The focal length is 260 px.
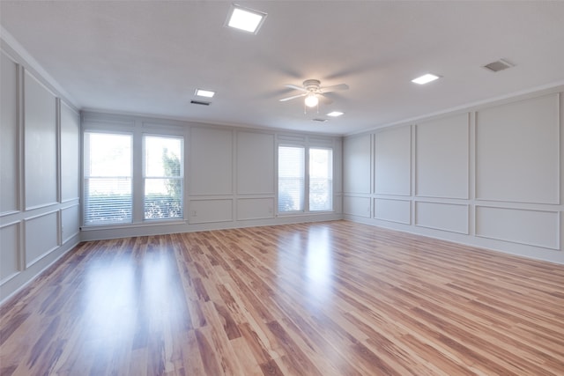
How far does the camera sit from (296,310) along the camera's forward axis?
2.41 meters

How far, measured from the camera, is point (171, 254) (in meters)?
4.29

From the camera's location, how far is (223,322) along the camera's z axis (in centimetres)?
220

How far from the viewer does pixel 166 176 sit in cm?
594

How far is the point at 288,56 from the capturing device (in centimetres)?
297

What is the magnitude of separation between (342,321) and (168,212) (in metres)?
4.97

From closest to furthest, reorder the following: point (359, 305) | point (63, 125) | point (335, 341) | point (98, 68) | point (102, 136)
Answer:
point (335, 341) → point (359, 305) → point (98, 68) → point (63, 125) → point (102, 136)

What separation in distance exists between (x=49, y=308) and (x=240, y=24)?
3227 mm

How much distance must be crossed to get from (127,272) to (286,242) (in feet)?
9.02

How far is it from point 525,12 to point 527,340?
2667 millimetres

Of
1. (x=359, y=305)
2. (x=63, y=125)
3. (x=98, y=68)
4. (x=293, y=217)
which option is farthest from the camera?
(x=293, y=217)

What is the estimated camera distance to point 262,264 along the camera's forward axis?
3748 millimetres

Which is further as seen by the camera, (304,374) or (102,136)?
(102,136)

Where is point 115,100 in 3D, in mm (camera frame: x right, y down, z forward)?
(-3016, -1584, 4668)

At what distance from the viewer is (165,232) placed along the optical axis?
19.3 feet

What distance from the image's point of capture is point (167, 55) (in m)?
2.99

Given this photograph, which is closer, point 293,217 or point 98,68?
point 98,68

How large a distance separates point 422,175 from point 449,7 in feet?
14.2

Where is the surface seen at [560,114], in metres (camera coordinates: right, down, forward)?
(4.14, -1.09, 3.82)

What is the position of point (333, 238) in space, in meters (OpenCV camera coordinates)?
(1.11, 1.09, 5.55)

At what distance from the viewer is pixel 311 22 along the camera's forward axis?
234 centimetres

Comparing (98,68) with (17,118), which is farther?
(98,68)

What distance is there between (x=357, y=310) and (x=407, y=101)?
3.87 m
